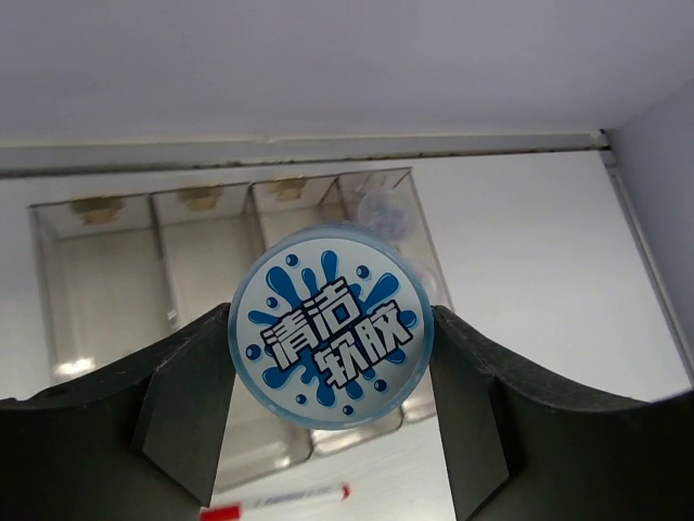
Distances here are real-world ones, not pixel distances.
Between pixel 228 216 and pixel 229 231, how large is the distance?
0.047 ft

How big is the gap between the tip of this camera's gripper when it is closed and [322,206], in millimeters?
279

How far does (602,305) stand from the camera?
20.96 inches

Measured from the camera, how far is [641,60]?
473mm

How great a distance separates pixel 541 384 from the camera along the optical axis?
77 millimetres

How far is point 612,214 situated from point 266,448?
54.3 centimetres

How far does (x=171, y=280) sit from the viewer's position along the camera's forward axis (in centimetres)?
36.7

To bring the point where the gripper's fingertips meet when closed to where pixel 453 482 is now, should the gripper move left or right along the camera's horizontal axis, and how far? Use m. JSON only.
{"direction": "right", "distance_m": 0.033}

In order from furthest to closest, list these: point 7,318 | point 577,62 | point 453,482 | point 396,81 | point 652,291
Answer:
point 652,291 > point 577,62 > point 396,81 > point 7,318 > point 453,482

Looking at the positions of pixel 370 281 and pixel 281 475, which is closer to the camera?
pixel 370 281

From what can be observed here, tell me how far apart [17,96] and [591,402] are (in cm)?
41.8

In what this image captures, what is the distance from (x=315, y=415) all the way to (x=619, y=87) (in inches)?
23.23

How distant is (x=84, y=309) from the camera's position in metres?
0.339

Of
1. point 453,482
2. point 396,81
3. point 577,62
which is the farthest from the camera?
point 577,62

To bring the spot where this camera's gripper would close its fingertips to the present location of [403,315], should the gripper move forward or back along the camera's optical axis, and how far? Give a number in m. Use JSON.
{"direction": "back", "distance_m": 0.023}

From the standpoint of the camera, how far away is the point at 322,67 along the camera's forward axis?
37.1cm

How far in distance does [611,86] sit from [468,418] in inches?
22.55

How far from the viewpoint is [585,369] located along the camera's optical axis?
495 mm

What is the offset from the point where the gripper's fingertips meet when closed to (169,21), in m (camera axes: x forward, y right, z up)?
(0.141, -0.119, 0.186)

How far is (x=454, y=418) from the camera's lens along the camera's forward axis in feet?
0.356

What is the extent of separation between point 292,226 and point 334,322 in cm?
30.3

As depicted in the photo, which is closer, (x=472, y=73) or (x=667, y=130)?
(x=472, y=73)

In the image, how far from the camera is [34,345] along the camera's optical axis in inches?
12.67

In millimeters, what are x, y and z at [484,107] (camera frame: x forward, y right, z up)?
(498, 158, 187)

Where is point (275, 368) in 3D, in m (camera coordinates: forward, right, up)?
(0.128, -0.022, -0.031)

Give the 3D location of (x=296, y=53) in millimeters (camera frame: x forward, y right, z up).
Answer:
(348, -44, 175)

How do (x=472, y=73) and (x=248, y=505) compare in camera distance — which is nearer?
(x=248, y=505)
